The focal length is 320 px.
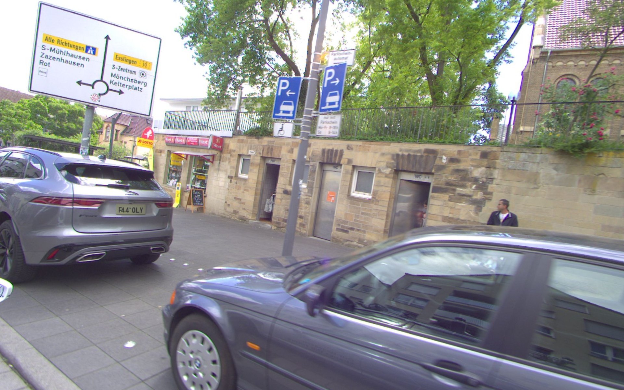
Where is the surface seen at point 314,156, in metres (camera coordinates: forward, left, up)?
(10.37, -0.03, 1.46)

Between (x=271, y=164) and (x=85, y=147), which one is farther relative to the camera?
(x=85, y=147)

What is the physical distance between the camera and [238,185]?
497 inches

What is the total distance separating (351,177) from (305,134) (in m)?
2.69

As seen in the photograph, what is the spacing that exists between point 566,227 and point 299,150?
7.39 m

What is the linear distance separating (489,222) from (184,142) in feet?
42.7

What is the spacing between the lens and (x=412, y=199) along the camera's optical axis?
350 inches

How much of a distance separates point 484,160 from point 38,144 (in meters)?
26.0

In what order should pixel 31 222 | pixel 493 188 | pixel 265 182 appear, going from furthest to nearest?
pixel 265 182 > pixel 493 188 > pixel 31 222

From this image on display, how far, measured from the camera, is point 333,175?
33.4 ft

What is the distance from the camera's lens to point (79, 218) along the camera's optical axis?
3.74m

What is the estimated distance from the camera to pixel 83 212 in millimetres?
3763

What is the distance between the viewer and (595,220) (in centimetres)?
616

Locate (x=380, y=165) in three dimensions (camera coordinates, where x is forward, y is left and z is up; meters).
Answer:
(8.93, -1.88, 1.01)

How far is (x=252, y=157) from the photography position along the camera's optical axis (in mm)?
12222

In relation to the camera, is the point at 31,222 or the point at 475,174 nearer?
the point at 31,222

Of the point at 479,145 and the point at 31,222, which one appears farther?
the point at 479,145

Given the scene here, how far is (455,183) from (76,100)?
30.3 ft

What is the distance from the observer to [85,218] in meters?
3.78

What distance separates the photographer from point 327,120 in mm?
4422

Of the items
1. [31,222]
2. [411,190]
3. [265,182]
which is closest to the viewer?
[31,222]

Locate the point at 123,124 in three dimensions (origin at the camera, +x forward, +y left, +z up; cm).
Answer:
(6457, 3816, 1534)

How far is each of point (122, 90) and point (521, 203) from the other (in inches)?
378
